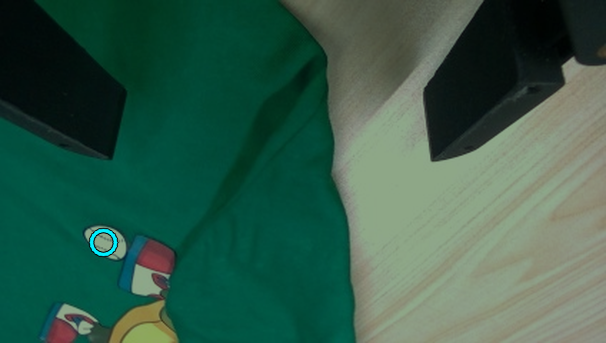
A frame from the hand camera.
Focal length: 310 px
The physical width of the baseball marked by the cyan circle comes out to 18 mm.
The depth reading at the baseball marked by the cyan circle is 133 mm.
